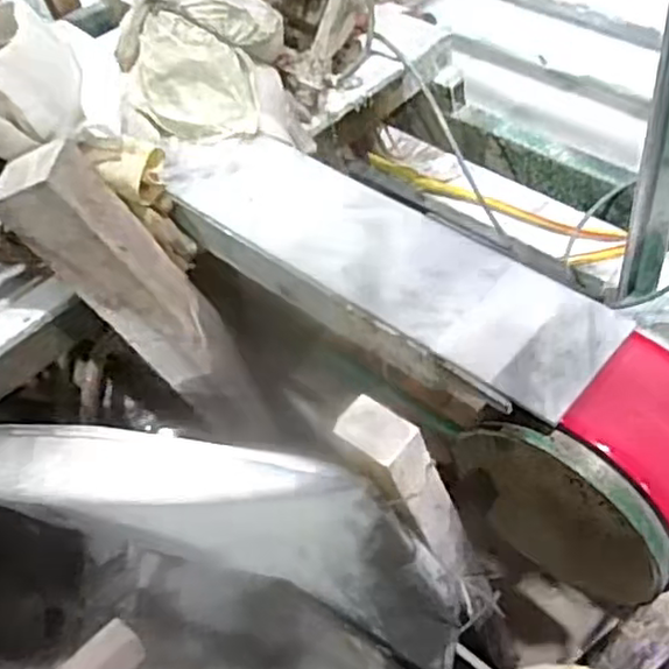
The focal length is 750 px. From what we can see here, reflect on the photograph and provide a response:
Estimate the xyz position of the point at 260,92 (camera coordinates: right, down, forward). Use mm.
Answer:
(-90, -315, 1024)

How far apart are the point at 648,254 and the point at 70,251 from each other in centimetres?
82.7

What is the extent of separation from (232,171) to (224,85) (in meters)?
0.128

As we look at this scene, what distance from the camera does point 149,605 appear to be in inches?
55.65

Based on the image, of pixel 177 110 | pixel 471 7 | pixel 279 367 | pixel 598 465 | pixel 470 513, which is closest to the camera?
pixel 598 465

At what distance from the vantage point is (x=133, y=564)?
55.18 inches

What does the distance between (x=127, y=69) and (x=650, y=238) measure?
2.579ft

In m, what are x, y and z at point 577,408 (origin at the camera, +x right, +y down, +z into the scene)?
(0.230, 0.070, 0.682)

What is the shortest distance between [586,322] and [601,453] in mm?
142

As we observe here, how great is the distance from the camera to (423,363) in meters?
0.745

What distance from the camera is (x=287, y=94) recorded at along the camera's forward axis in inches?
43.70

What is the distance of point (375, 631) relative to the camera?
109.0cm

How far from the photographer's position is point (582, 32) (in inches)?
98.72

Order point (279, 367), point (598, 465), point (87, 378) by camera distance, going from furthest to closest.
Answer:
point (87, 378)
point (279, 367)
point (598, 465)

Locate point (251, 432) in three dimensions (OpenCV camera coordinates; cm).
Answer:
(-11.4, 14.5, 113.0)

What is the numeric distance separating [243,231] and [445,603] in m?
0.493

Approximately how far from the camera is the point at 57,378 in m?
1.587

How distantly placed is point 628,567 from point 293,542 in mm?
446

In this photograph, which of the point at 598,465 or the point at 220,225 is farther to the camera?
the point at 220,225

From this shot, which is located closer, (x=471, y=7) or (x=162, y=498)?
(x=162, y=498)

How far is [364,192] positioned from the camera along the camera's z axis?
3.107 ft

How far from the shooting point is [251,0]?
3.305 ft

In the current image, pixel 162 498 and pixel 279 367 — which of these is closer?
pixel 162 498
